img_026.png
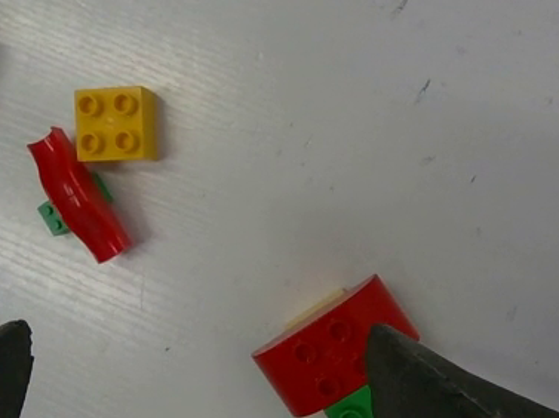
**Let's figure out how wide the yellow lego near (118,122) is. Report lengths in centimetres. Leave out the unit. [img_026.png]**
3.6

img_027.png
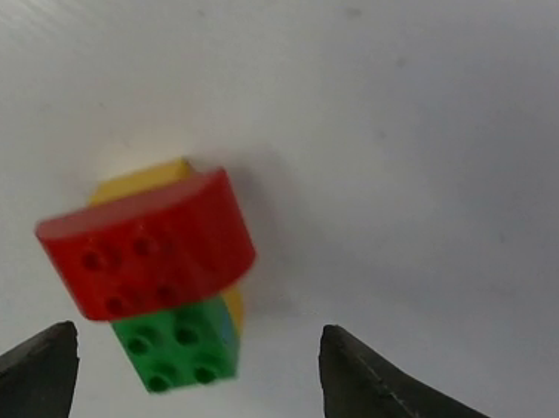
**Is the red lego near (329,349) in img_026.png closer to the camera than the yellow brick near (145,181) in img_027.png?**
no

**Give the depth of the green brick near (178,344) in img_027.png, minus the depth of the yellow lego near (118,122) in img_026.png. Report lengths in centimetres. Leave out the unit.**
-7.5

